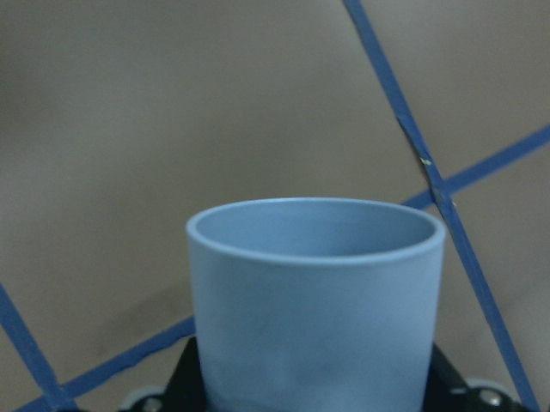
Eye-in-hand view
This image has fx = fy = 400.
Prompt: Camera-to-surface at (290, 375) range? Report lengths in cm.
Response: ~11.9 cm.

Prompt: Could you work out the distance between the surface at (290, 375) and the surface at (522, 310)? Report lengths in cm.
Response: ~20.6 cm.

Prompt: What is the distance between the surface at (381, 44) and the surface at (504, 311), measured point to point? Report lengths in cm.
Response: ~18.3 cm.

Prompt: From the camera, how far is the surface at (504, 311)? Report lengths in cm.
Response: ~25.3 cm.

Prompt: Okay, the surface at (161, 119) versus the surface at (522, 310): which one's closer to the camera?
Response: The surface at (161, 119).

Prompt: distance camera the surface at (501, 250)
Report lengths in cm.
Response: ~25.1 cm.

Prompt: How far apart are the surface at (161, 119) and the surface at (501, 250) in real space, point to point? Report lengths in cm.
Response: ~21.8 cm.

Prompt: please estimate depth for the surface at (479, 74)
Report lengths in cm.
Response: ~24.2 cm.

